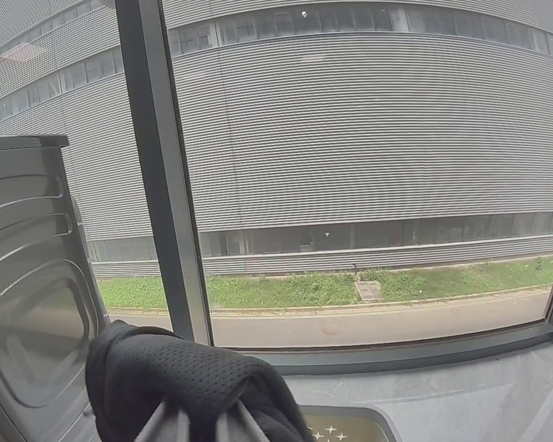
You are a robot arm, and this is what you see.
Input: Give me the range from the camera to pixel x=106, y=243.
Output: From the lens, pixel x=106, y=243 is about 0.801 meters away.
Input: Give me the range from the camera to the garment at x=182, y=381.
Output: From the lens, the garment at x=182, y=381 is about 0.071 meters away.
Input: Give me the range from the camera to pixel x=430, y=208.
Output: From the lens, pixel x=430, y=208 is about 0.804 meters away.
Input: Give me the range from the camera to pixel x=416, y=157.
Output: From the lens, pixel x=416, y=157 is about 0.761 meters away.
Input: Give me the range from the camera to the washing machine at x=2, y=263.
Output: From the lens, the washing machine at x=2, y=263 is about 0.302 meters away.
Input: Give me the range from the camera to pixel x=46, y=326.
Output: From the lens, pixel x=46, y=326 is about 0.379 meters away.
